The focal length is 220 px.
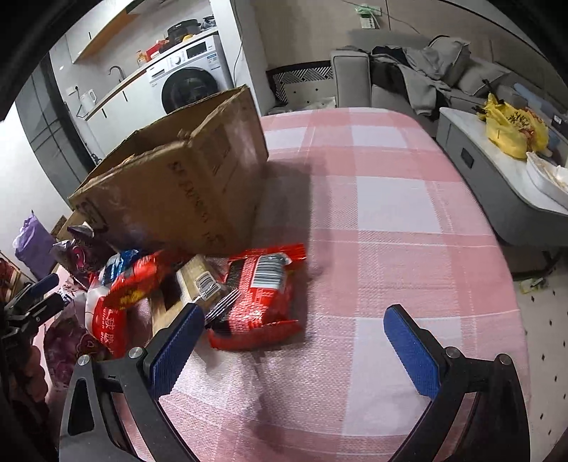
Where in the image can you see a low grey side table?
[497, 171]

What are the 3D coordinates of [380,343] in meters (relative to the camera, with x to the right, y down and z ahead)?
(0.056, 0.064, 0.125)

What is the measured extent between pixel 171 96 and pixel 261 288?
192.8cm

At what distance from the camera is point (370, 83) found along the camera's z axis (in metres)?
0.907

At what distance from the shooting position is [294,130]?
1.092 ft

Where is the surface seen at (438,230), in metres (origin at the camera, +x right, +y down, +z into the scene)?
(0.132, -0.015, 0.169)

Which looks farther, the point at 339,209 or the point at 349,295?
the point at 339,209

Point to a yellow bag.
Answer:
(515, 132)

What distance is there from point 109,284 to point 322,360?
212 millimetres

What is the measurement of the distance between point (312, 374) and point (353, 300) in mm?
58

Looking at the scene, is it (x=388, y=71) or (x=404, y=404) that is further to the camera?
(x=388, y=71)

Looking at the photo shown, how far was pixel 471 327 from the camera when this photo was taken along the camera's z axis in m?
0.113

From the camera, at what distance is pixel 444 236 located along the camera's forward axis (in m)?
0.164

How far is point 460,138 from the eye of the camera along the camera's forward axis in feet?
1.692

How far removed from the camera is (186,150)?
10.7cm

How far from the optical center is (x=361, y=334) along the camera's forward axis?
0.429ft

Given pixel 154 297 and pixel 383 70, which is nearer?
pixel 154 297

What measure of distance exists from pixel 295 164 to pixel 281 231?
11.3cm

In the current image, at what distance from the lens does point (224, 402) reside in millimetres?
113

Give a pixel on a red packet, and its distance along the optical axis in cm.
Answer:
(263, 284), 13.3 cm
